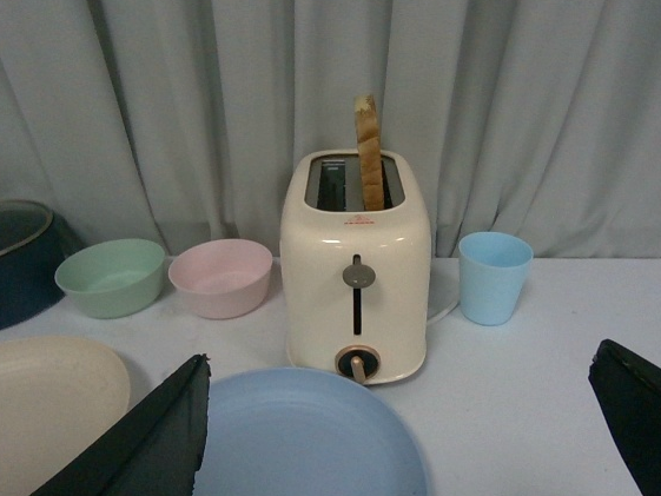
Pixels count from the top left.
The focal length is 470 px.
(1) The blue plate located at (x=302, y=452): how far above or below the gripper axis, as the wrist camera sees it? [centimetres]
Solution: down by 25.3
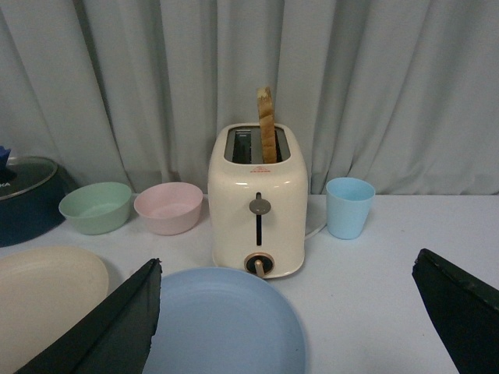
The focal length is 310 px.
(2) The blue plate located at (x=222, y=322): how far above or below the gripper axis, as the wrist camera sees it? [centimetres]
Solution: down by 25.3
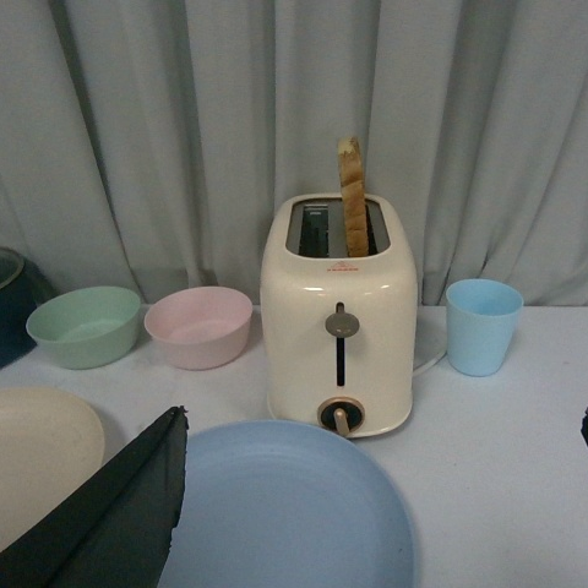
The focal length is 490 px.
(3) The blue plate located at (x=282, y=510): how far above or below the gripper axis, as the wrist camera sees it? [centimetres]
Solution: down by 25.3
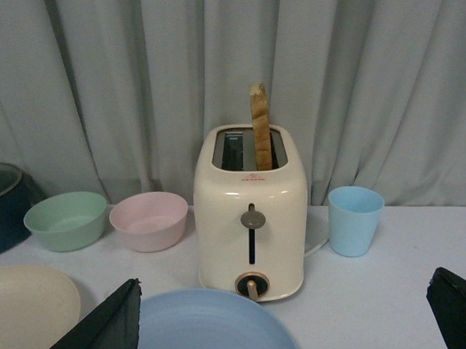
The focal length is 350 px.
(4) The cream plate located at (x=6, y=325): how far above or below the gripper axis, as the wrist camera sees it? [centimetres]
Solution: down by 25.7
